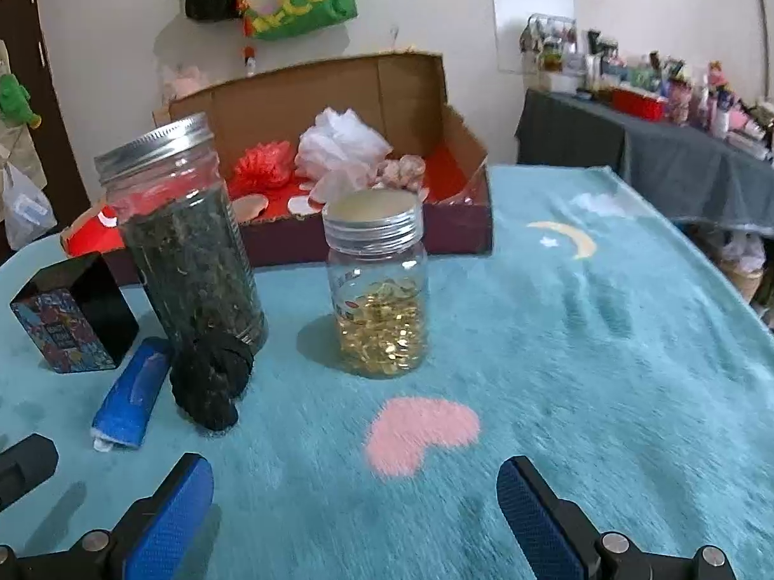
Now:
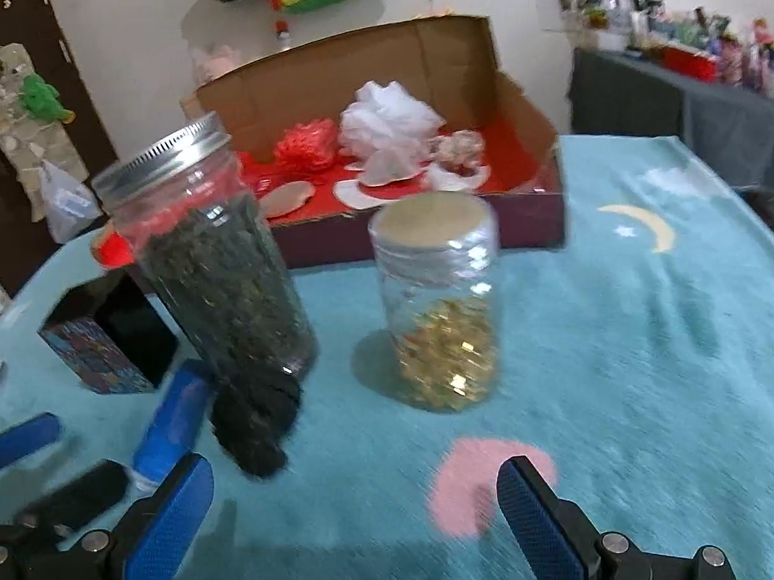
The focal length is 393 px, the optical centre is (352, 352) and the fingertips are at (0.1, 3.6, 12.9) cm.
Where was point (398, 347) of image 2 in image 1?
[340, 319]
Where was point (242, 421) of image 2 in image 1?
[202, 373]
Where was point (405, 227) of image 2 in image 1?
[350, 213]
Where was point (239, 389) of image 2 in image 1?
[200, 348]
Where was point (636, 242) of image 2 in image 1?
[559, 250]
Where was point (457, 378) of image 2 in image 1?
[391, 346]
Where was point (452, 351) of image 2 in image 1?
[386, 320]
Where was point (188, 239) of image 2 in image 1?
[168, 215]
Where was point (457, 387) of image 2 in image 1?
[391, 353]
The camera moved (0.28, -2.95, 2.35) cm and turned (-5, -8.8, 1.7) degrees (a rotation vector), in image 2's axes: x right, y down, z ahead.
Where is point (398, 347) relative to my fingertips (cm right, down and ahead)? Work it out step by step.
Same point in image 1: (340, 319)
Lens distortion: small
With the camera's turn undone = (340, 319) rotated by (5, 8.8, -1.7) degrees = (399, 283)
Parallax in y = 283 − 347 = -64 px
Pixels from centre = 283 − 352 = -69 px
Depth = (focal length × move down − pixels from centre × move ahead) / parallax = (393 × (-2.95) − (-69) × 2.35) / (-64) = (-1159.35 − (-162.15)) / (-64) = -997.2 / (-64) = 15.6 cm
Right of the camera = (x − centre x) × depth / focal length = (398 − 352) × 15.6 / 393 = 1.8 cm
Down from the camera = (y − centre y) × depth / focal length = (347 − 352) × 15.6 / 393 = -0.2 cm
From the fingertips = (right, down, depth) − fingertips = (1.8, -0.2, 15.6) − (0.1, 3.6, 12.9) = (1.7, -3.8, 2.7) cm
Is that point where the fingertips would close? no
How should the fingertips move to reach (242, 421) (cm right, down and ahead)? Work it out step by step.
Same point in image 1: (202, 373)
Lens distortion: small
With the camera's turn undone = (202, 373) rotated by (5, 8.8, -1.7) degrees = (268, 342)
Parallax in y = 342 − 421 = -79 px
Pixels from centre = 342 − 352 = -10 px
Depth = (focal length × move down − pixels from centre × move ahead) / parallax = (393 × (-2.95) − (-10) × 2.35) / (-79) = (-1159.35 − (-23.5)) / (-79) = -1135.85 / (-79) = 14.4 cm
Right of the camera ≈ -4.2 cm
Down from the camera ≈ 2.6 cm
From the fingertips = (right, down, depth) − fingertips = (-4.2, 2.6, 14.4) − (0.1, 3.6, 12.9) = (-4.3, -1.0, 1.5) cm
Is that point where the fingertips would close? no
